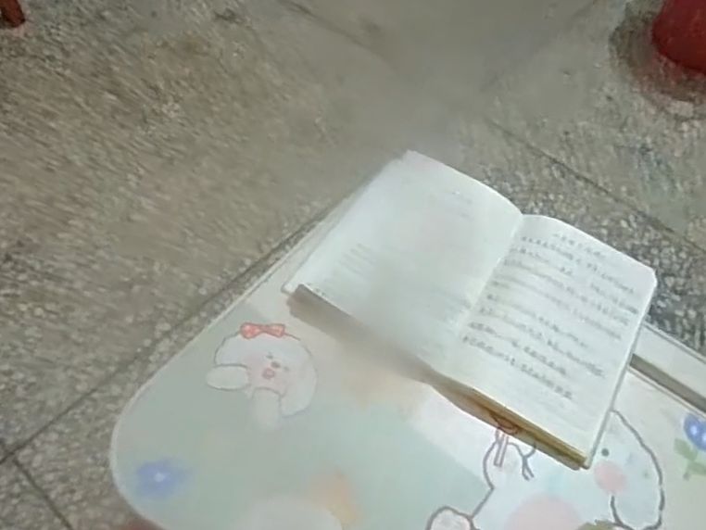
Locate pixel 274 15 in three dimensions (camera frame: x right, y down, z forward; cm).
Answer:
(-14.8, -47.3, 114.2)

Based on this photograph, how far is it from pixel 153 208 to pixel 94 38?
416mm

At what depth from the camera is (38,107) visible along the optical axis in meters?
0.983

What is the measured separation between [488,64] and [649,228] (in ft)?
1.321

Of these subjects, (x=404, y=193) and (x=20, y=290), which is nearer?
(x=404, y=193)

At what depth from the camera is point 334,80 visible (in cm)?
105.1

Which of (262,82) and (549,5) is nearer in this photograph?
(262,82)

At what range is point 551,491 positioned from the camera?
459 millimetres

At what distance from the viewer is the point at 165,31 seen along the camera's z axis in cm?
109.8

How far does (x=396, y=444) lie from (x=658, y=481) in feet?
0.674

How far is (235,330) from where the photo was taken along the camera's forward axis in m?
0.508

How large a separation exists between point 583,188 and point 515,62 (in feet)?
0.950

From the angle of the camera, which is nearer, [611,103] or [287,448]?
[287,448]

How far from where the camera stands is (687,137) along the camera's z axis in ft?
3.303

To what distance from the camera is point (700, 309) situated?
840 millimetres

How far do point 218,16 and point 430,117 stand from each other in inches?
18.09

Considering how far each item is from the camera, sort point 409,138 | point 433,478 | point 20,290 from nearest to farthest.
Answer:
point 433,478 < point 20,290 < point 409,138

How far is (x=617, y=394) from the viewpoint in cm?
50.3

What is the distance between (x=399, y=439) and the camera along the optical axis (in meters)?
0.464

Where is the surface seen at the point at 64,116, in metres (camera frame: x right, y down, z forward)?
(-0.468, -0.241, 0.979)

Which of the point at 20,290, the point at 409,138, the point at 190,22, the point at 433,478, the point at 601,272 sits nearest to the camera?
the point at 433,478

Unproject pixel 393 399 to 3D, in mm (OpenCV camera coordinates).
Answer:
(32, 107, 477)

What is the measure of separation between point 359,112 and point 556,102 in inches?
13.48
